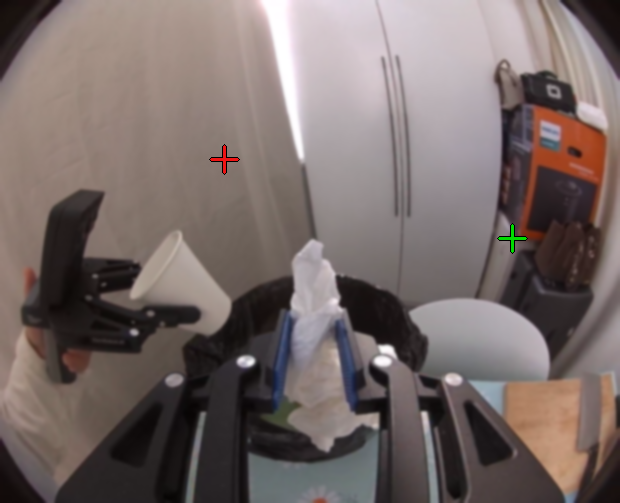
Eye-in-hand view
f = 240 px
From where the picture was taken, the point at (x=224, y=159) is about 71 cm away.
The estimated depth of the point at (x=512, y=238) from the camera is 75 cm.
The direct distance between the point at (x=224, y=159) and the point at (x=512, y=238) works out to 118 cm.
